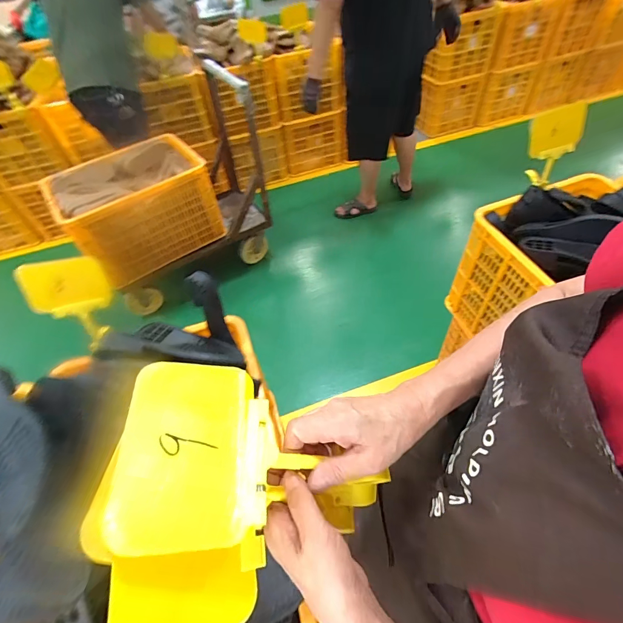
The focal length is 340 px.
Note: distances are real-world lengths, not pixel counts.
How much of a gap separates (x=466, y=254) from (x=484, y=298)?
0.14 meters

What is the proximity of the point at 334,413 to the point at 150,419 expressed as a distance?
0.492ft

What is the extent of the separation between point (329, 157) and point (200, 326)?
1.98m

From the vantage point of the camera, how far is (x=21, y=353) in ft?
6.80

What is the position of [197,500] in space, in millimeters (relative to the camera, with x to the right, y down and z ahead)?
(-82, 135, 247)

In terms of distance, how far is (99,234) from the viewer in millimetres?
1402

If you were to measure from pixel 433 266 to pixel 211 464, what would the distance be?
1.89 m

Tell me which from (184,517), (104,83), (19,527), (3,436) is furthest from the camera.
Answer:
(104,83)

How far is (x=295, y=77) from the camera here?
2.03 m

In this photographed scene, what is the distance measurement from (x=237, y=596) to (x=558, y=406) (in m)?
0.25

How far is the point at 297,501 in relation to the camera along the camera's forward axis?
0.28 metres

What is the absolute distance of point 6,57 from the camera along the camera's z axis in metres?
1.83

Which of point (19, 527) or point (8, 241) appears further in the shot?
point (8, 241)

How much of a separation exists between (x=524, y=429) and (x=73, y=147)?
2599mm

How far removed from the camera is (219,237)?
1.71m

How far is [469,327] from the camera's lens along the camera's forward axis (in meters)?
1.11

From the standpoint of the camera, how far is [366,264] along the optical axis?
1943mm

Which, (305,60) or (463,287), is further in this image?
(305,60)

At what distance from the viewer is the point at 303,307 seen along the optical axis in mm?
1815

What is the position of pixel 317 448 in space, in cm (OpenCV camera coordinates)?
(0.5, 12.5, 31.4)

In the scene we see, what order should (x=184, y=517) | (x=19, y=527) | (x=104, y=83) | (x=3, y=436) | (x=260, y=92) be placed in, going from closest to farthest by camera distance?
(x=184, y=517) → (x=19, y=527) → (x=3, y=436) → (x=104, y=83) → (x=260, y=92)

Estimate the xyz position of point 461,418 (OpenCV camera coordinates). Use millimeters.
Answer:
(155, 110, 356)

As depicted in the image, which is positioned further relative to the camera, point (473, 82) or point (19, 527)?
point (473, 82)
